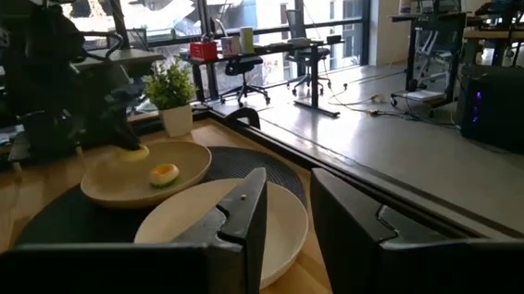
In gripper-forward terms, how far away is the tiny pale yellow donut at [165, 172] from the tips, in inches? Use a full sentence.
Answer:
Only counting the approach direction, the tiny pale yellow donut at [165, 172] is forward of the fingertip plane by 12.7 in.
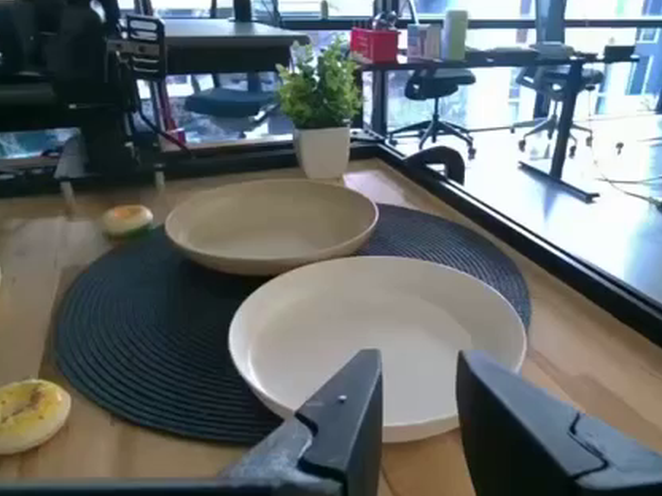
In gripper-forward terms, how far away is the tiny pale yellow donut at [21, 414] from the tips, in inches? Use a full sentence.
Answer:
Only counting the approach direction, the tiny pale yellow donut at [21, 414] is forward of the fingertip plane by 5.5 in.
